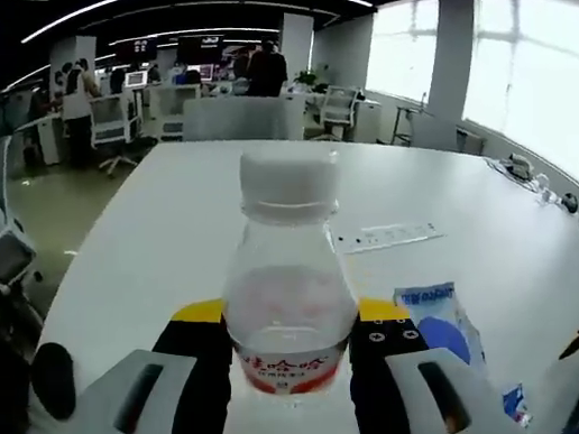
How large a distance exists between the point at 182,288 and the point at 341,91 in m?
3.202

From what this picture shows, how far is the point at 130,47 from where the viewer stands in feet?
6.478

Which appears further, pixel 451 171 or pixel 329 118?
pixel 329 118

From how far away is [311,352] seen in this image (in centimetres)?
8.3

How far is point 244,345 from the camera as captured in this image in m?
0.086

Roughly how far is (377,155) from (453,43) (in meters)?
2.624

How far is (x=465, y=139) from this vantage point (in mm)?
1639

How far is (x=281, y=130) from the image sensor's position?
94.0cm

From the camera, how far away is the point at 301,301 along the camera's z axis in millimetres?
83

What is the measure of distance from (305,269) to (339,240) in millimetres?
331

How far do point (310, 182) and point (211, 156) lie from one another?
675 mm

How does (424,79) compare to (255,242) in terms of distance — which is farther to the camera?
(424,79)

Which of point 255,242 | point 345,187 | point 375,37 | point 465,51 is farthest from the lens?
point 375,37

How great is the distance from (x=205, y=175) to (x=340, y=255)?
1.283ft

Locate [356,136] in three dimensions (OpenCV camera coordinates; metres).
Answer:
(0.929, -1.107, 3.059)

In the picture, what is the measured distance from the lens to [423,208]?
0.520 metres

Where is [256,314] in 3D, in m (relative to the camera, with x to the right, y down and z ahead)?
(-0.013, 0.037, 0.085)

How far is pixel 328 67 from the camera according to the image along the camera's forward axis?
481.2 cm

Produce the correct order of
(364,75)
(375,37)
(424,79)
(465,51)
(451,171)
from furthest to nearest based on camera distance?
(364,75) → (375,37) → (424,79) → (465,51) → (451,171)

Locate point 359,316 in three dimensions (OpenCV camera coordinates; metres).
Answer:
(0.030, 0.044, 0.094)

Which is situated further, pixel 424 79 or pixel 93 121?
pixel 424 79

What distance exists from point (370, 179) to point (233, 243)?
1.410 ft

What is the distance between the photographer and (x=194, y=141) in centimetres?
79.0
